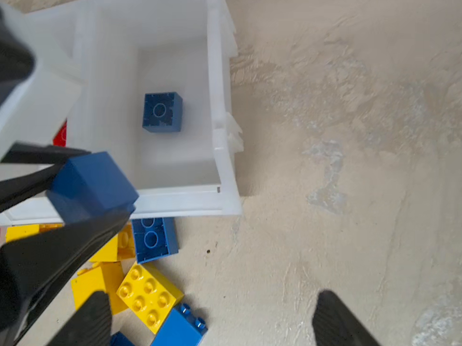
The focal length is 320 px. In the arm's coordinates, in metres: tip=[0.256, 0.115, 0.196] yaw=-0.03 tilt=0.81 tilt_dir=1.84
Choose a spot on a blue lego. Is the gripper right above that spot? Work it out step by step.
Blue lego: pixel (162, 119)
Spot straight below the gripper: (280, 268)
Error right in the picture ~ -0.100 m
Error up in the picture ~ 0.122 m
Picture right, in the arm's axes = (cos(yaw), sin(yaw)) = (cos(-0.03), sin(-0.03)) = (1.000, -0.030)
Picture up, in the arm's axes = (-sin(yaw), cos(yaw)) = (0.030, 1.000)
Move = error right * picture right + error up * picture up = -0.100 * (1.000, -0.030) + 0.122 * (0.030, 1.000) = (-0.096, 0.125) m
Goal = tip + move = (0.256, 0.115) + (-0.096, 0.125) = (0.160, 0.240) m
Distance to move = sqrt((-0.096)**2 + 0.125**2) = 0.158 m
Lined up (within 0.02 m)? 0.158 >= 0.02, so no
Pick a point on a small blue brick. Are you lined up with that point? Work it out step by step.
Small blue brick: pixel (152, 231)
Spot straight below the gripper: (280, 268)
Error right in the picture ~ -0.107 m
Error up in the picture ~ 0.027 m
Picture right, in the arm's axes = (cos(yaw), sin(yaw)) = (cos(-0.03), sin(-0.03)) = (1.000, -0.030)
Picture up, in the arm's axes = (-sin(yaw), cos(yaw)) = (0.030, 1.000)
Move = error right * picture right + error up * picture up = -0.107 * (1.000, -0.030) + 0.027 * (0.030, 1.000) = (-0.106, 0.030) m
Goal = tip + move = (0.256, 0.115) + (-0.106, 0.030) = (0.150, 0.145) m
Distance to move = sqrt((-0.106)**2 + 0.030**2) = 0.110 m
Lined up (within 0.02 m)? 0.110 >= 0.02, so no
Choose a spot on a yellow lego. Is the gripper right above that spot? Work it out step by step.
Yellow lego: pixel (149, 294)
Spot straight below the gripper: (280, 268)
Error right in the picture ~ -0.108 m
Error up in the picture ~ -0.021 m
Picture right, in the arm's axes = (cos(yaw), sin(yaw)) = (cos(-0.03), sin(-0.03)) = (1.000, -0.030)
Picture up, in the arm's axes = (-sin(yaw), cos(yaw)) = (0.030, 1.000)
Move = error right * picture right + error up * picture up = -0.108 * (1.000, -0.030) + (-0.021) * (0.030, 1.000) = (-0.109, -0.018) m
Goal = tip + move = (0.256, 0.115) + (-0.109, -0.018) = (0.147, 0.097) m
Distance to move = sqrt((-0.109)**2 + (-0.018)**2) = 0.110 m
Lined up (within 0.02 m)? 0.110 >= 0.02, so no
